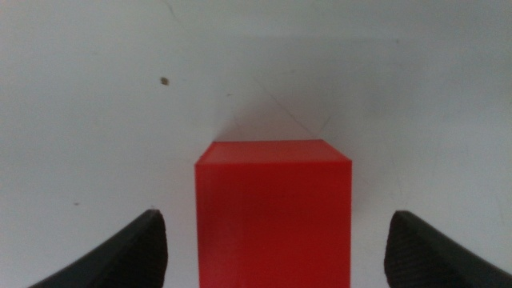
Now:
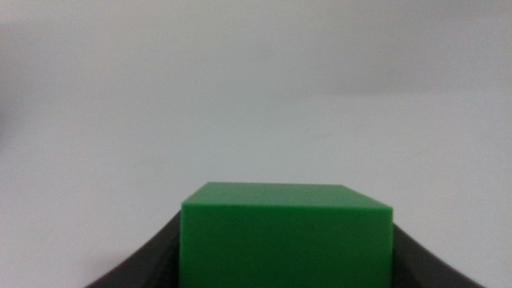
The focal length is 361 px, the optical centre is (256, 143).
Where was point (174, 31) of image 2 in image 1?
out of view
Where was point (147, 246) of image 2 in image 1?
on the gripper
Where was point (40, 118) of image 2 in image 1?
out of view
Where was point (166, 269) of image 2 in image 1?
on the gripper
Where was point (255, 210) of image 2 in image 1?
moved
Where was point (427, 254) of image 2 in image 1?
on the gripper
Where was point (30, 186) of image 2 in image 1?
out of view
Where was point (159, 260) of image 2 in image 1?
on the gripper
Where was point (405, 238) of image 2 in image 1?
on the gripper
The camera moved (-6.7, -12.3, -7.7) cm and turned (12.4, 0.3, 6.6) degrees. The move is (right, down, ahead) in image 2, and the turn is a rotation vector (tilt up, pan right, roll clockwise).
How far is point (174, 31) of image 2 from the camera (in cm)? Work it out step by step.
Match in image 1: out of view, so can't triangulate
Estimated depth: about 23.8 cm
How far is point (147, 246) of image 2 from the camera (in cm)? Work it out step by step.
Match in image 1: it moves with the camera, so can't triangulate
Estimated depth: about 9.1 cm
